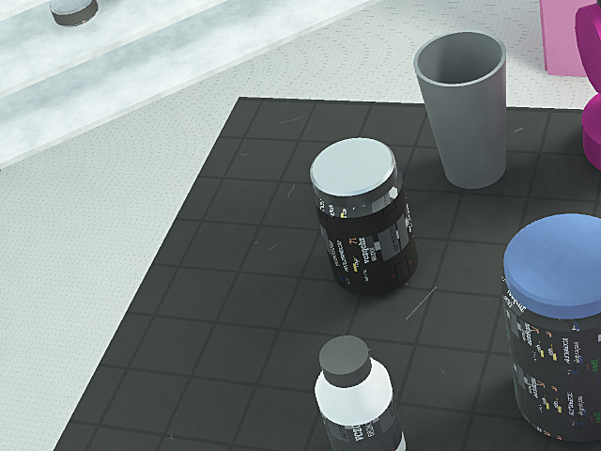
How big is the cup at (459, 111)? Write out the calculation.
Real size ≈ 12.2 cm
Edge pixels: (459, 30), (459, 186)
Size in the image = 186 - 30 = 156 px
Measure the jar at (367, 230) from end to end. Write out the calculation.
Real size ≈ 11.5 cm
Edge pixels: (345, 140), (383, 293)
Size in the image = sqrt((383 - 345)^2 + (293 - 140)^2) = 158 px
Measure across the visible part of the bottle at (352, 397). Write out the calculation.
Real size ≈ 4.6 cm
Edge pixels: (319, 406), (392, 388)
Size in the image = sqrt((392 - 319)^2 + (406 - 388)^2) = 75 px
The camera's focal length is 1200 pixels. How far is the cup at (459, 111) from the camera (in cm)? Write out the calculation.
Depth = focal length * real size / size in the image = 1200 * 12.2 / 156 = 93.8 cm
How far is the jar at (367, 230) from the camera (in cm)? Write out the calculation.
Depth = focal length * real size / size in the image = 1200 * 11.5 / 158 = 87.3 cm
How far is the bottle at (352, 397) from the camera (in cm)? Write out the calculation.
Depth = focal length * real size / size in the image = 1200 * 4.6 / 75 = 73.6 cm
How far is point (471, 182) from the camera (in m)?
0.936
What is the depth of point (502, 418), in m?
0.781
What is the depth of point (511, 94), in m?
2.057
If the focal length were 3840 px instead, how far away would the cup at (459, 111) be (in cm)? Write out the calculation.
Depth = focal length * real size / size in the image = 3840 * 12.2 / 156 = 300.3 cm
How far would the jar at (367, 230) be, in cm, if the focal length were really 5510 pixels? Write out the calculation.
Depth = focal length * real size / size in the image = 5510 * 11.5 / 158 = 401.0 cm
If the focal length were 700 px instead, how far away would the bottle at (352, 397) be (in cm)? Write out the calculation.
Depth = focal length * real size / size in the image = 700 * 4.6 / 75 = 42.9 cm
